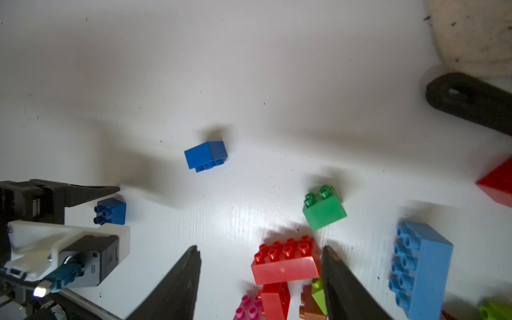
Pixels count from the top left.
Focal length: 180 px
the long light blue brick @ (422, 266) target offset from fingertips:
right: 120 millimetres, down: 41 millimetres, forward: 24 millimetres
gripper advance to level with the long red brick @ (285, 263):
47 millimetres
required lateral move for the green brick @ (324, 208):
right
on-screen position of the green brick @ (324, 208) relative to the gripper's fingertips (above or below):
above
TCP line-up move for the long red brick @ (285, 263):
right: 22 millimetres, down: 71 millimetres
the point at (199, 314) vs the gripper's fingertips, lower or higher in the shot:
lower
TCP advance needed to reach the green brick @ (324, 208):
56 millimetres
